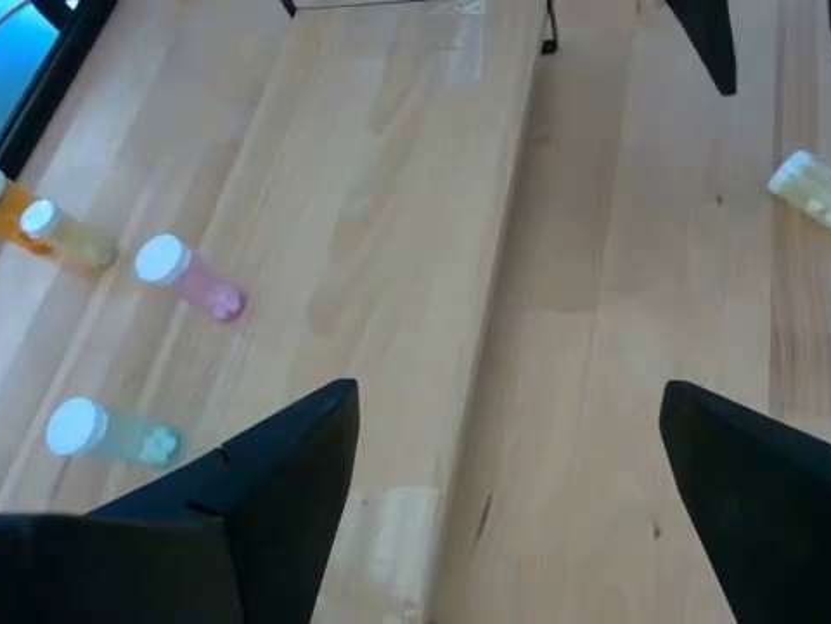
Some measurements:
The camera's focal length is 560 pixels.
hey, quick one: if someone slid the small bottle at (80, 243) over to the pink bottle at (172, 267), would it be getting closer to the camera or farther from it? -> closer
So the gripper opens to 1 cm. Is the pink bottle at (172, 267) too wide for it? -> yes
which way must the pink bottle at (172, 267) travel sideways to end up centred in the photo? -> right
